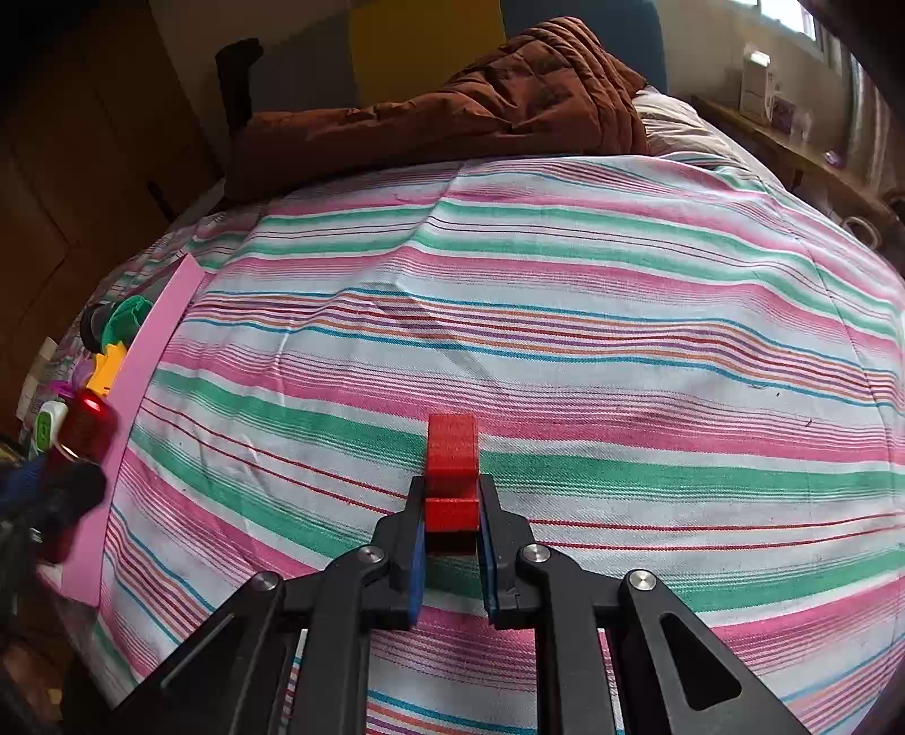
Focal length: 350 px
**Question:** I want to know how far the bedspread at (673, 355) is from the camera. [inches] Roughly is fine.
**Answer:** 5 in

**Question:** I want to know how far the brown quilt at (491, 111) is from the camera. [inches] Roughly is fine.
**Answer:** 10 in

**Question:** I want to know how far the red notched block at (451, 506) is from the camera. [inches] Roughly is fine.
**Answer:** 4 in

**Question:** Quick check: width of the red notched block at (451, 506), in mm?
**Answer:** 15 mm

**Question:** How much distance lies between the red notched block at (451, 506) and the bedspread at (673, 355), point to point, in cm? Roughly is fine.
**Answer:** 12 cm

